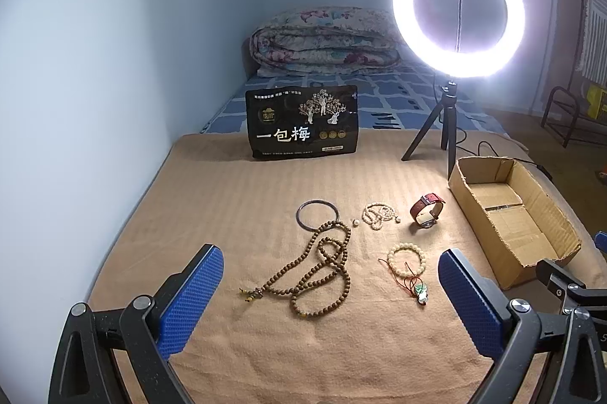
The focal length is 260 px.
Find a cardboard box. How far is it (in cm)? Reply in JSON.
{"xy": [518, 225], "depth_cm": 38.2}
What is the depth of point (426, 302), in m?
0.29
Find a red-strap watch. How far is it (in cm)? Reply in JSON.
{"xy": [415, 211], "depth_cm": 39.0}
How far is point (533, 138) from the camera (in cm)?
138.8
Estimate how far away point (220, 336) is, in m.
0.26
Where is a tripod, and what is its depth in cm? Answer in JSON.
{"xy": [448, 103], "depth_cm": 46.9}
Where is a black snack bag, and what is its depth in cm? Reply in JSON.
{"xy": [290, 122], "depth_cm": 53.4}
